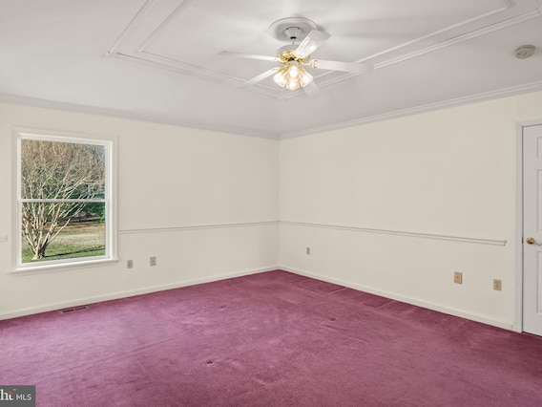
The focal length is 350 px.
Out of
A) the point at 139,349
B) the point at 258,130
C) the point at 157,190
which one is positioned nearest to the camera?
the point at 139,349

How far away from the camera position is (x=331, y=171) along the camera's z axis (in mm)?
5295

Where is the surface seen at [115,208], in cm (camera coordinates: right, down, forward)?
(-195, 7, 447)

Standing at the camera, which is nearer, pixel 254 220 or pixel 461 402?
pixel 461 402

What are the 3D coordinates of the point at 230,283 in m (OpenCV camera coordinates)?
(-0.60, 1.18, 5.23)

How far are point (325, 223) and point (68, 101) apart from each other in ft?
12.2

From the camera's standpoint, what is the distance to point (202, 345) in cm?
310

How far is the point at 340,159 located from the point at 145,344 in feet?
11.5

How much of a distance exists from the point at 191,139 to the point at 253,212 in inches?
61.7

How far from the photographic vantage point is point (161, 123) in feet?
15.8

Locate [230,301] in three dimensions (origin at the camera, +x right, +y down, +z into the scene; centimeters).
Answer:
(-50, 121, 435)

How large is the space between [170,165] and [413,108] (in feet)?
10.6

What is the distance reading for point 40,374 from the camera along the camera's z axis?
2.61 m

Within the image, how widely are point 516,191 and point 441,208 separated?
0.77 m

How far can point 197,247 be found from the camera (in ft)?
17.0

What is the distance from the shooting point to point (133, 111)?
172 inches

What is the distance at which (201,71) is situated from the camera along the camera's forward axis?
10.8 ft

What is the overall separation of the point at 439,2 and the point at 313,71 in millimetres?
1389

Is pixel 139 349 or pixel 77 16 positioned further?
pixel 139 349

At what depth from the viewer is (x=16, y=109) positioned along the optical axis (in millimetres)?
3818

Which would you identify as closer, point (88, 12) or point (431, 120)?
point (88, 12)

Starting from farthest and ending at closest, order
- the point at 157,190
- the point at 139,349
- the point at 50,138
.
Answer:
the point at 157,190, the point at 50,138, the point at 139,349

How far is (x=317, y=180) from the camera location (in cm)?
553
